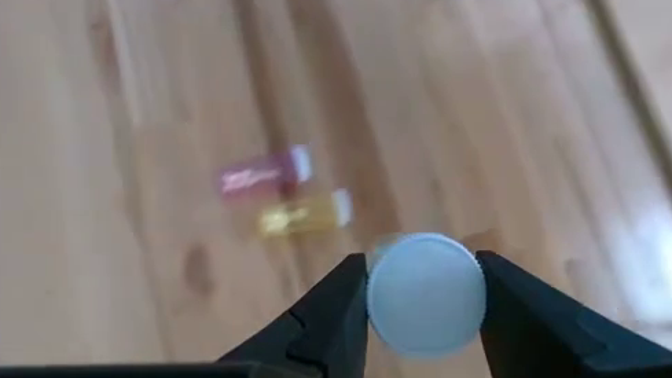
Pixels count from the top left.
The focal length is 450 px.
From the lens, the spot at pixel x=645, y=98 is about 24.9 cm away.
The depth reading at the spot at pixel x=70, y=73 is 32.6 cm.
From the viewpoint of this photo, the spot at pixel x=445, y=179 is 36.7 cm away.
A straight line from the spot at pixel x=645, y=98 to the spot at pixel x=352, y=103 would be 20.9 cm long.
